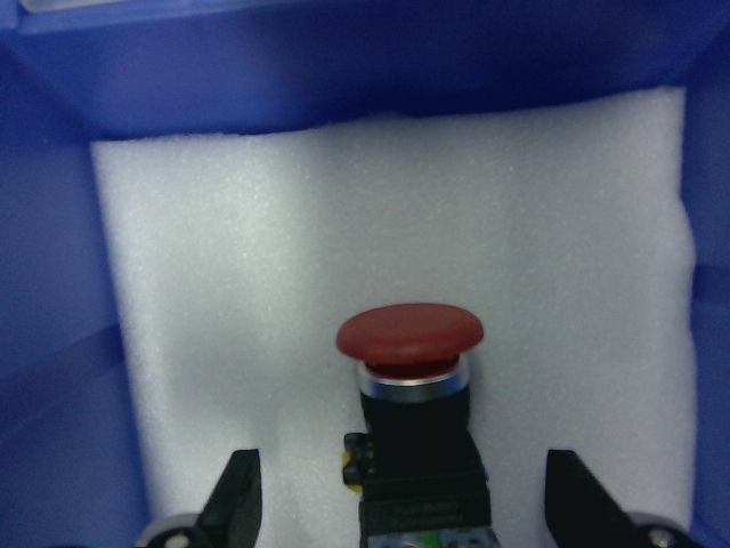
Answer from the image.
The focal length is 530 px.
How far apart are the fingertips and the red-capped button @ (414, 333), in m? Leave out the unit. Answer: 0.052
